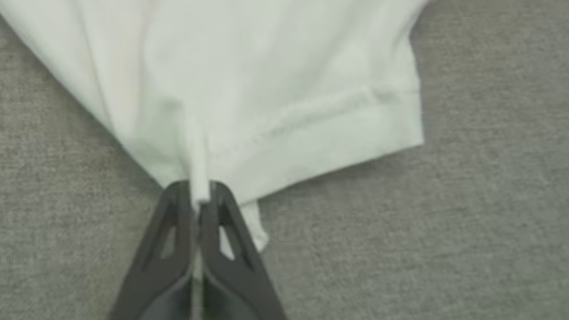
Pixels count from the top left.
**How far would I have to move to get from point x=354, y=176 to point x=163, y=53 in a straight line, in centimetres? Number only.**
5.8

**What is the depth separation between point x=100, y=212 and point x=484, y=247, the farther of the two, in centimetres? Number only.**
2.9

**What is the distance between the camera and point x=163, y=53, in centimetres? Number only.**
10.9

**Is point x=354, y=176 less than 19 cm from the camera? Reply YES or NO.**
YES

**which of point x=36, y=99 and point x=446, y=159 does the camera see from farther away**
point x=446, y=159

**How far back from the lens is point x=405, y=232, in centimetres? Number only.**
13.0

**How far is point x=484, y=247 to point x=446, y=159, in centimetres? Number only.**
2.5

